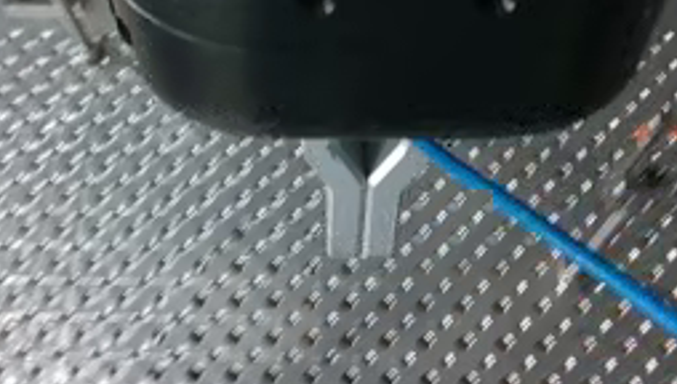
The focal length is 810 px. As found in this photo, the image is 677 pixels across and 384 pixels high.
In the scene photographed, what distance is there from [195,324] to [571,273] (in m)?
0.200

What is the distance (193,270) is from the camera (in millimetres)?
438

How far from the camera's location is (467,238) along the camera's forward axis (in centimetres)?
44.5

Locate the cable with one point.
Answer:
[606,270]

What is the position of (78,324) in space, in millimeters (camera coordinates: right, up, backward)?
(-138, -70, -426)

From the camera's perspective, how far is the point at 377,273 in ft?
1.435

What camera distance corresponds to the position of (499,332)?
1.391 feet

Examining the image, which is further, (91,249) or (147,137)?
(147,137)

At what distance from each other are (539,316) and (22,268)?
0.279 m

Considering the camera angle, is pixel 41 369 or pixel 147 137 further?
pixel 147 137

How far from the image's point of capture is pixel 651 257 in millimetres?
440

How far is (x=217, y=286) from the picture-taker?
435 millimetres

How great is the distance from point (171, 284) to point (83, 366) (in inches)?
2.42

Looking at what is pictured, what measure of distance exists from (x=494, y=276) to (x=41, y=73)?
0.295 m

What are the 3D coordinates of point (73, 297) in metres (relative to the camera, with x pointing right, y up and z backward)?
(-0.143, -0.057, -0.432)

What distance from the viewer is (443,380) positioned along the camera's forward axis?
0.414m

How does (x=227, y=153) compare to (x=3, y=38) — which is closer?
(x=227, y=153)

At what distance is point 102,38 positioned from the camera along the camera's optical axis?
1.644 feet
